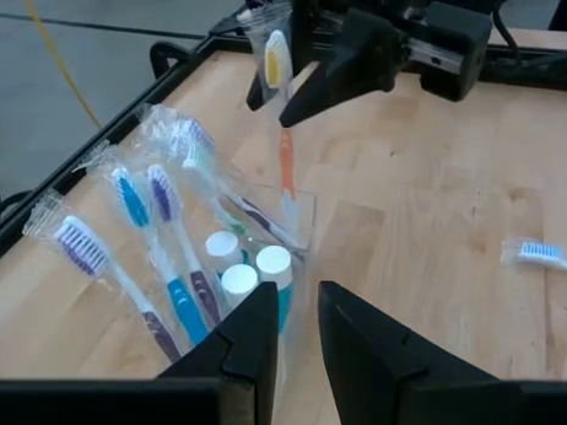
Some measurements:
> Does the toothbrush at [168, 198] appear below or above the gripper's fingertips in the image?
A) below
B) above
B) above
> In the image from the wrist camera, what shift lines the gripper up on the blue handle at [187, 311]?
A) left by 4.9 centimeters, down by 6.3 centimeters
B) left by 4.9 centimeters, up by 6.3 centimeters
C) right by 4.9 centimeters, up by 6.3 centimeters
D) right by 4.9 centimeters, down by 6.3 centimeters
A) left by 4.9 centimeters, down by 6.3 centimeters
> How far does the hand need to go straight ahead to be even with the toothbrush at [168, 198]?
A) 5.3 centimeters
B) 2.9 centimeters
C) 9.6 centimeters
C) 9.6 centimeters
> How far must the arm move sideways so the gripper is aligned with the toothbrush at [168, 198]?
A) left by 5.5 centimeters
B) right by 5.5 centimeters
A) left by 5.5 centimeters
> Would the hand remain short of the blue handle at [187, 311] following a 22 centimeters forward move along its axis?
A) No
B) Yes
A) No
